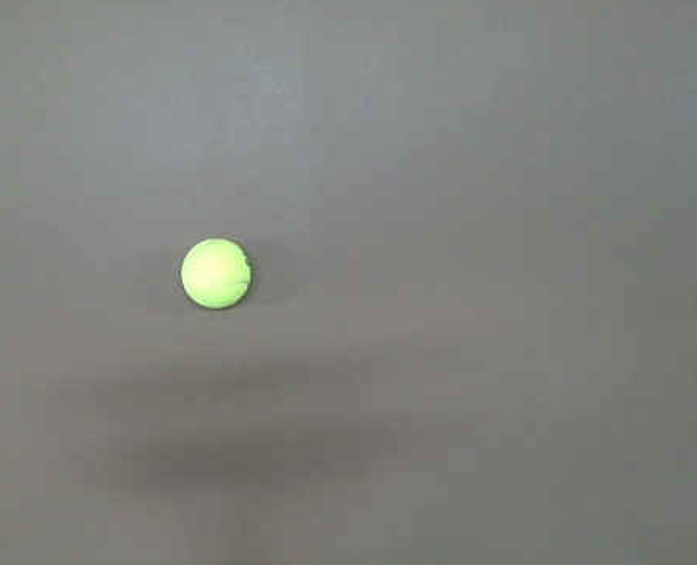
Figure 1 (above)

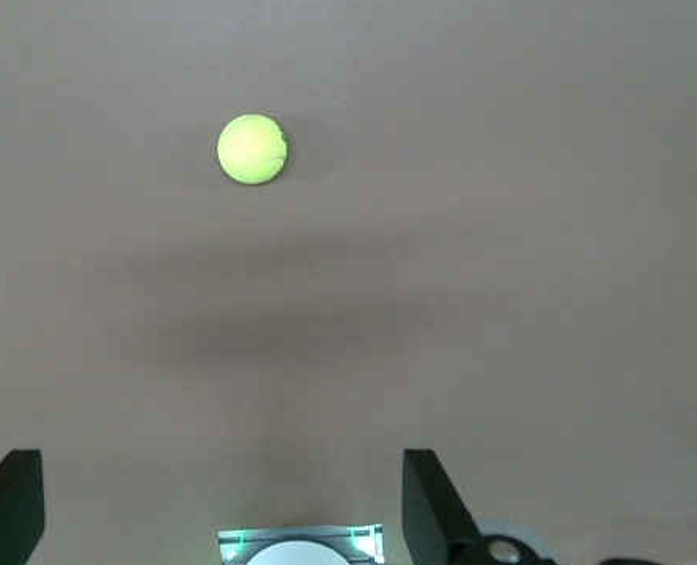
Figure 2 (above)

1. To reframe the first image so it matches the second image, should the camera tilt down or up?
down
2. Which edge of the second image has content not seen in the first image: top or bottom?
bottom
